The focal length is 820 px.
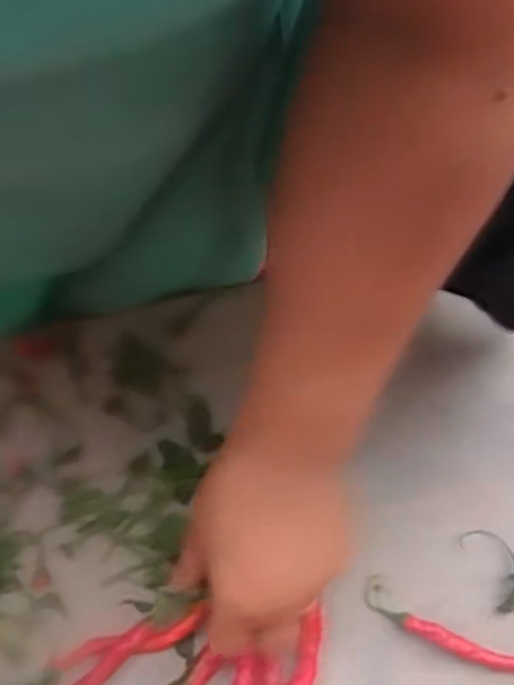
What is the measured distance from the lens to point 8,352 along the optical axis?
51.7 cm

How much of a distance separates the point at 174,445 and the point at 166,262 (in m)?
0.111

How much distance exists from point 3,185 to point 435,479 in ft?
1.004

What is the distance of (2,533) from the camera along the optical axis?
48.3 centimetres

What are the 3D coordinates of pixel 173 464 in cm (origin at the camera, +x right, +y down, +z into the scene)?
(-5.1, 7.5, 49.6)

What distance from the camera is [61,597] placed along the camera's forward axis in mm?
474

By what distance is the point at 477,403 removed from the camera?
1.726 ft

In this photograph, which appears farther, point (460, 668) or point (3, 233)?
point (460, 668)

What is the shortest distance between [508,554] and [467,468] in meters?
0.058

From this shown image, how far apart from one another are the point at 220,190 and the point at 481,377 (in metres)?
0.233

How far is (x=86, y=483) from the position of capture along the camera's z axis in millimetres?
493

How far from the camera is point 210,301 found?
52.3cm

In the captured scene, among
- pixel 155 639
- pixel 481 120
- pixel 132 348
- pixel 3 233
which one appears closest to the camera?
pixel 481 120

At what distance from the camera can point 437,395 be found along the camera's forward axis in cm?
52.4

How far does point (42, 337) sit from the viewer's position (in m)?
0.522

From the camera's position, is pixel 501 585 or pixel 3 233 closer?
pixel 3 233

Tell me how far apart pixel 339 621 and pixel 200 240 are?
0.237 m

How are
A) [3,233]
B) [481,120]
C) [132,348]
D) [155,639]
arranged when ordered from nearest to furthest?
[481,120] < [3,233] < [155,639] < [132,348]

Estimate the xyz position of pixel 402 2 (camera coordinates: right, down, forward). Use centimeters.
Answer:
(4.1, -9.6, 24.0)

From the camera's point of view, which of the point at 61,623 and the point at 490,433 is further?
the point at 490,433

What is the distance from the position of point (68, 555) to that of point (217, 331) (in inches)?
6.51

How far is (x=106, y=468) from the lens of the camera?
495 millimetres

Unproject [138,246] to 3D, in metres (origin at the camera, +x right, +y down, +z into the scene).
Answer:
(-0.066, -0.053, 0.461)
